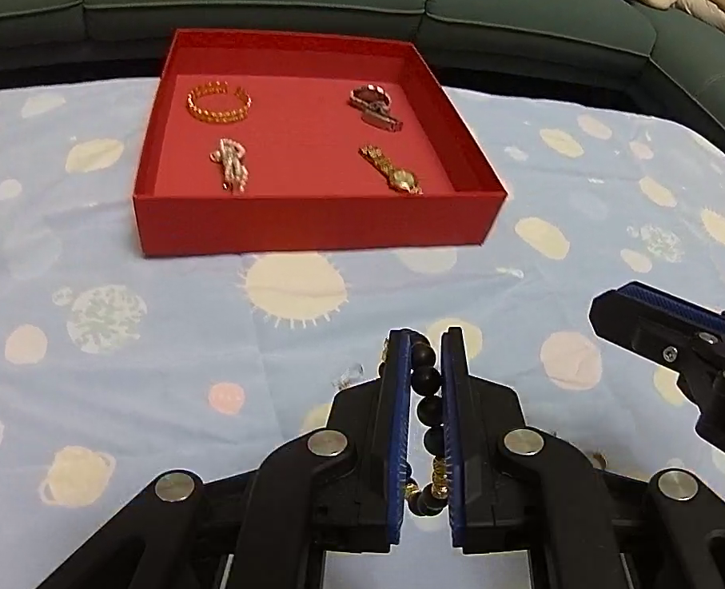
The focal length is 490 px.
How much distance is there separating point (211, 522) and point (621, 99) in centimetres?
160.4

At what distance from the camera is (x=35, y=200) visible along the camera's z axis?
30.2 centimetres

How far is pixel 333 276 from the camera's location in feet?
1.03

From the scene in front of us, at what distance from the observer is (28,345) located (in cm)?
23.9

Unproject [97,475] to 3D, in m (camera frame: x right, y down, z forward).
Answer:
(-0.131, 0.092, 0.207)

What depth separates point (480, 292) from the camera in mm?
323

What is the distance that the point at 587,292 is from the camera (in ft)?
1.11

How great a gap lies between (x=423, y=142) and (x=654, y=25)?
1.17m

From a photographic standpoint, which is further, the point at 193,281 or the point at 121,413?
the point at 193,281

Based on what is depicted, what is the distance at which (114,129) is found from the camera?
36.4 cm

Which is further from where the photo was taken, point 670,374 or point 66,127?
point 66,127

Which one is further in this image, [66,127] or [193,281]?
[66,127]

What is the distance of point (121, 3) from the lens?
0.73 metres

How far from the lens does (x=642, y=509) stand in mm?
65

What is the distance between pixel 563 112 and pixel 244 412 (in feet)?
1.61

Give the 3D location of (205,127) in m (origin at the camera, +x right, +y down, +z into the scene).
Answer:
(-0.135, -0.135, 0.385)

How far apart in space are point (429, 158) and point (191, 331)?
0.25m

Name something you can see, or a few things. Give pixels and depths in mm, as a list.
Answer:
- cloth (28, 262): 271 mm
